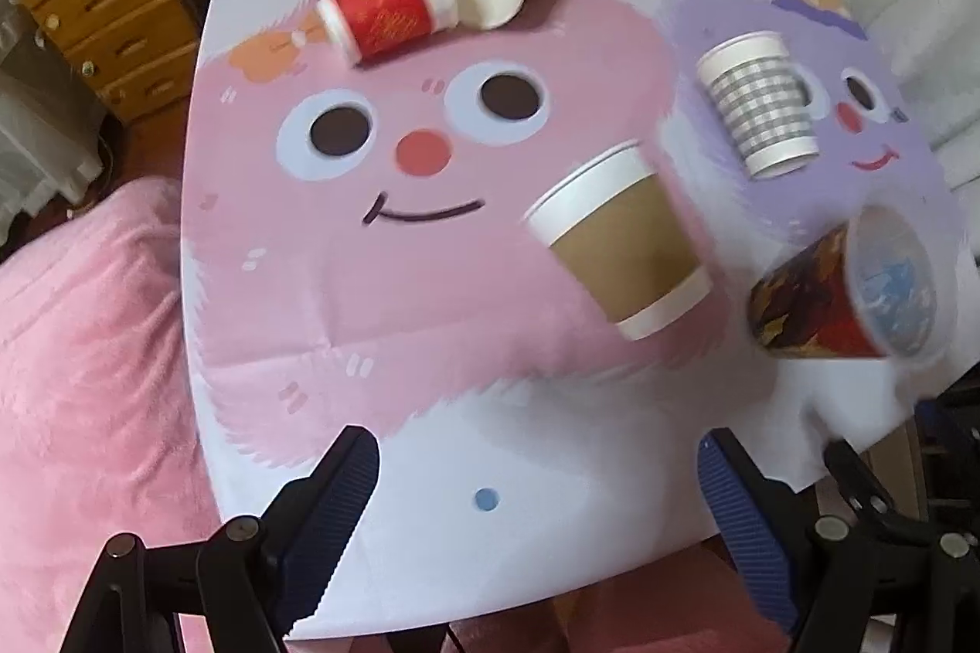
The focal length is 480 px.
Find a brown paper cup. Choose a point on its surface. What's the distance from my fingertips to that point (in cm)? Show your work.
Where the fingertips would meet: pixel (541, 421), depth ≈ 13.1 cm
Brown paper cup: pixel (610, 225), depth ≈ 22.4 cm
Ahead = object depth − fingertip depth = 22.4 − 13.1 = 9.3 cm
Right of the fingertips ≈ 3.3 cm
Down from the fingertips ≈ -6.9 cm
Total distance = √(ahead² + right² + down²) = √(9.3² + 3.3² + (-6.9)²) = 12.0 cm
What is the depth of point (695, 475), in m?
0.26
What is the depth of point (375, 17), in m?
0.25
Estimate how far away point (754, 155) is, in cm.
28.7
